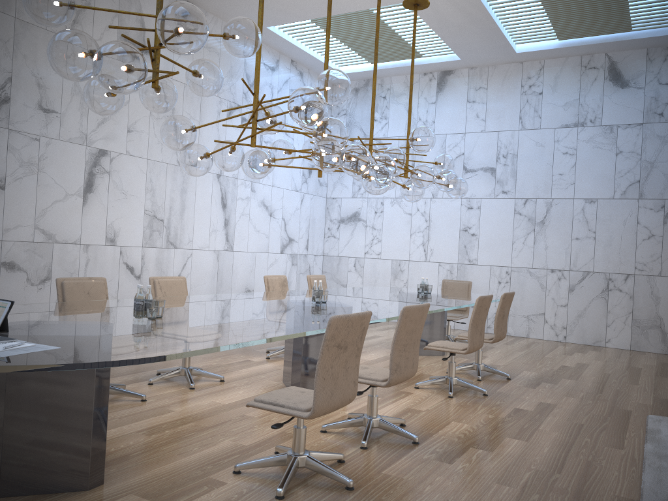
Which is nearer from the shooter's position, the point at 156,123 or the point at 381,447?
the point at 381,447

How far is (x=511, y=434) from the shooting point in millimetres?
4500

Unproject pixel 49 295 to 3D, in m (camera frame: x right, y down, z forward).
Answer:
(-3.44, 0.55, 6.99)

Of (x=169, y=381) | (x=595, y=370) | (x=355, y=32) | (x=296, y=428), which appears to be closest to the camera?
(x=296, y=428)

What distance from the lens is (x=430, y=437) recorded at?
4.30m

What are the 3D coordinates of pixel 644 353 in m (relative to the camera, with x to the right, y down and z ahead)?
(4.95, 1.65, 9.22)

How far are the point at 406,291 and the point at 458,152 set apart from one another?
13.1ft

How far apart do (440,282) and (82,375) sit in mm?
8842

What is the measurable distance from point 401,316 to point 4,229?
4.91 m

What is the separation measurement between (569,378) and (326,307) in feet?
11.4

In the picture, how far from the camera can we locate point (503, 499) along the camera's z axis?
326 centimetres

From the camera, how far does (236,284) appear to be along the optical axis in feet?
33.0

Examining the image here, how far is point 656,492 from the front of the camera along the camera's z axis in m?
3.44

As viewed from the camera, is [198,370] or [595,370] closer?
[198,370]

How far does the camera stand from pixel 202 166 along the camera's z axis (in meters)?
4.89

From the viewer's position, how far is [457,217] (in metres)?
11.1

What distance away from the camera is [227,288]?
984 cm

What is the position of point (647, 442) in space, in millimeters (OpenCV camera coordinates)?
(2413, 1479, 4454)

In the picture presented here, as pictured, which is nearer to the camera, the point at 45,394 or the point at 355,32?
the point at 45,394

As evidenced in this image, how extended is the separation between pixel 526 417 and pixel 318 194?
7928 mm

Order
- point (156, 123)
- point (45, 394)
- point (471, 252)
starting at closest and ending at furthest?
point (45, 394) < point (156, 123) < point (471, 252)

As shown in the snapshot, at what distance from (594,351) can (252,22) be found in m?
7.59

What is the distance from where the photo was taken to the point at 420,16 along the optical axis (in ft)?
29.0
